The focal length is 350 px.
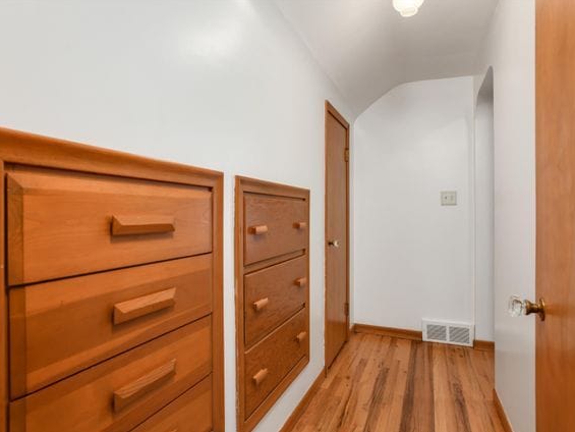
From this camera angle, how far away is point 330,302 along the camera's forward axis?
2.62 m

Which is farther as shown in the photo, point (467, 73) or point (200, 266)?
point (467, 73)

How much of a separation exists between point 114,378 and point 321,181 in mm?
1836

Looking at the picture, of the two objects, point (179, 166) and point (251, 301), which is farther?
point (251, 301)

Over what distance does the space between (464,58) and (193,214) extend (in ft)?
8.45

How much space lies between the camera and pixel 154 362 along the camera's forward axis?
94cm

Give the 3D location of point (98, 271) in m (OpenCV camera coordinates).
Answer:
(-0.42, 0.12, 0.78)

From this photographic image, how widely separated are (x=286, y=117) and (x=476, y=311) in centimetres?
242

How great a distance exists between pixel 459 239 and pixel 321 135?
5.36 feet

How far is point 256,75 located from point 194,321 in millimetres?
1047

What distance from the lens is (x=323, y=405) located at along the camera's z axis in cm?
212

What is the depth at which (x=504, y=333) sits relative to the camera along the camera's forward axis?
5.97 ft

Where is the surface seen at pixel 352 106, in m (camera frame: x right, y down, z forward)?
(0.59, -0.99, 3.13)

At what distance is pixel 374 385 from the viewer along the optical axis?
2.35 meters

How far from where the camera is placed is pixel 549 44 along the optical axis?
2.74 feet

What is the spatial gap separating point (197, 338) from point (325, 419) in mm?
1247

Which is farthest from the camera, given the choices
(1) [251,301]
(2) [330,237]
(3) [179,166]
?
(2) [330,237]

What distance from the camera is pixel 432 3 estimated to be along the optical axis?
1.97 metres

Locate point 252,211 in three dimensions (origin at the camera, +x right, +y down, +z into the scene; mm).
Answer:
(-145, -19, 1465)

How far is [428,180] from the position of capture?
3149mm

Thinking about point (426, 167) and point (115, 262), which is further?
point (426, 167)

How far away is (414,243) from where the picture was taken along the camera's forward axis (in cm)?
321

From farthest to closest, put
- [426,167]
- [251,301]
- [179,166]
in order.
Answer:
1. [426,167]
2. [251,301]
3. [179,166]
